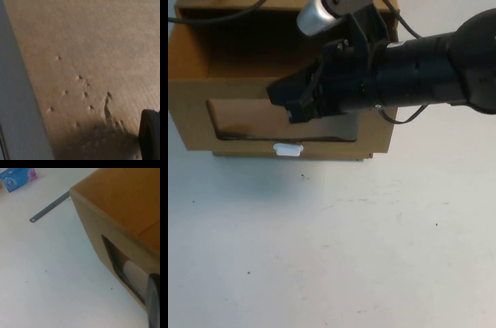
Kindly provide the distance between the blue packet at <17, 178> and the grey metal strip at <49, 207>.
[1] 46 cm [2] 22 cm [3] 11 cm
[2] 22 cm
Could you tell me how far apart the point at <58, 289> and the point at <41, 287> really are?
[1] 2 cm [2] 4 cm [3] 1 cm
[2] 4 cm
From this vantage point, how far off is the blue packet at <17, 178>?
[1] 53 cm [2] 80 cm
[2] 80 cm
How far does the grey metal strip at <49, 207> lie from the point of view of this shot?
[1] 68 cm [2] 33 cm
[1] 68 cm
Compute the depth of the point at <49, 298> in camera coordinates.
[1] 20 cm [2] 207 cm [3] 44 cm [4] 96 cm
[3] 44 cm
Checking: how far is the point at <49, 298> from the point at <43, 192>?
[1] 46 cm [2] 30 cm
[1] 46 cm
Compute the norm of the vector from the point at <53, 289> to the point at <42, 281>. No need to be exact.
4 cm.
